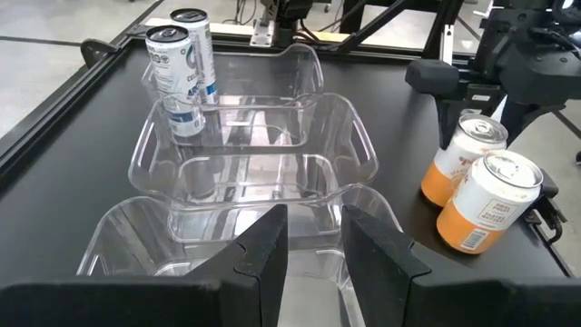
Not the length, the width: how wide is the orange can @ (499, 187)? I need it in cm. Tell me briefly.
Best guess: 6.6 cm.
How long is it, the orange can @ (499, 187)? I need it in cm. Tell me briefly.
Approximately 12.8 cm.
